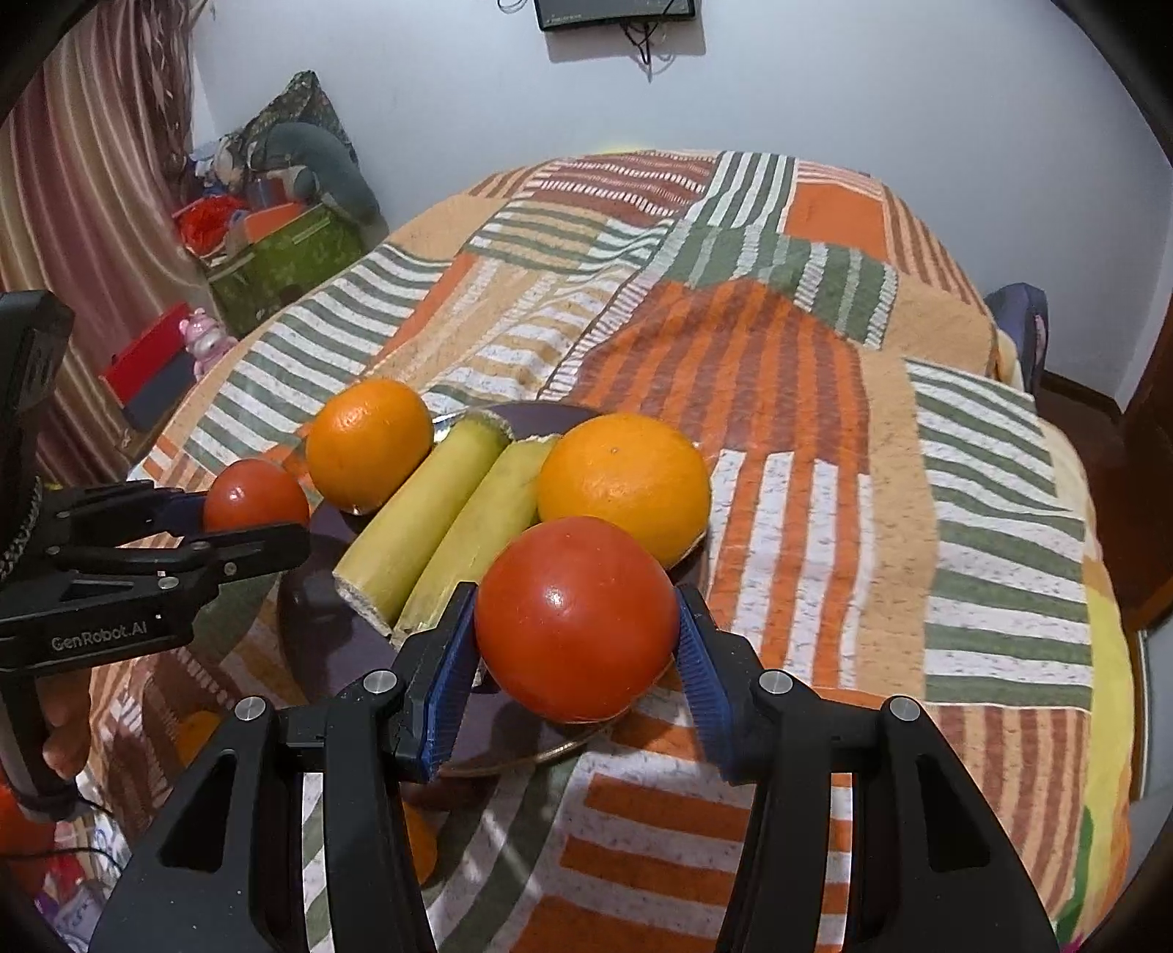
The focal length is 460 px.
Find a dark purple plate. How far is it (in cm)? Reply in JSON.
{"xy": [328, 646], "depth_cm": 16.3}
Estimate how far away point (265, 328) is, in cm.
33.7
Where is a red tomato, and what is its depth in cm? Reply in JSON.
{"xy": [576, 610], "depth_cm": 8.9}
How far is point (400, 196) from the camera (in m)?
1.235
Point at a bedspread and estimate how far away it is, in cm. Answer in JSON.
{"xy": [902, 534], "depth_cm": 15.7}
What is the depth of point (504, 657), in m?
0.092
